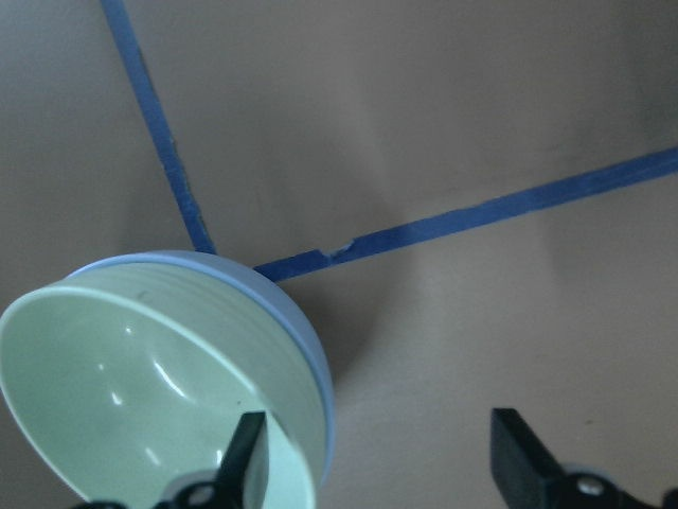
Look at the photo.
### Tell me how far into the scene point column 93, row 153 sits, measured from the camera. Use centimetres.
23.9 centimetres.

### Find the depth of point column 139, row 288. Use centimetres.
16.2 centimetres.

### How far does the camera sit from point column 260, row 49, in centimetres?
21.3 centimetres.

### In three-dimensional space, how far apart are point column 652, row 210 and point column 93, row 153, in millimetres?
252 millimetres.

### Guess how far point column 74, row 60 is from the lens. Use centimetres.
23.0 centimetres.

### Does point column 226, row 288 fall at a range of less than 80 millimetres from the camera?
No.

